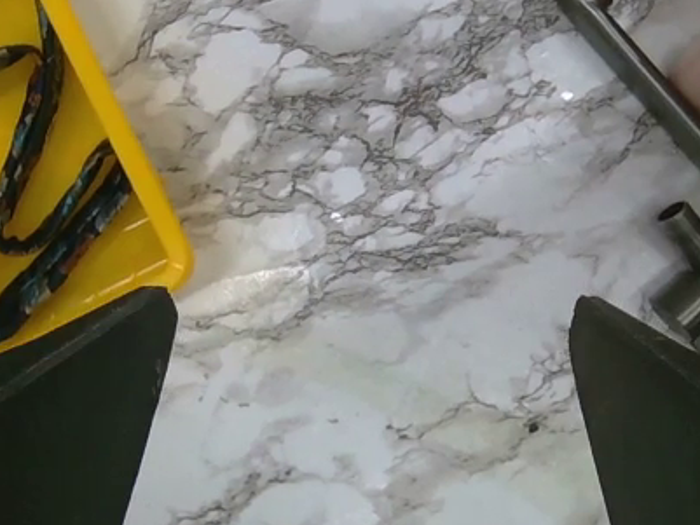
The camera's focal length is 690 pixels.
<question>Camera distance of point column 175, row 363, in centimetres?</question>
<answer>41.8 centimetres</answer>
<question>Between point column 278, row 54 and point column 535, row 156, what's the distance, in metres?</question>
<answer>0.164 metres</answer>
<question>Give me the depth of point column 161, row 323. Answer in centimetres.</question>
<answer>14.7 centimetres</answer>
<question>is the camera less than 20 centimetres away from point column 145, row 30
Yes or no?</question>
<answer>no</answer>
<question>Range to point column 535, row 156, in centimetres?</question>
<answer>39.6 centimetres</answer>
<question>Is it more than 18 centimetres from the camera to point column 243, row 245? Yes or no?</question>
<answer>yes</answer>
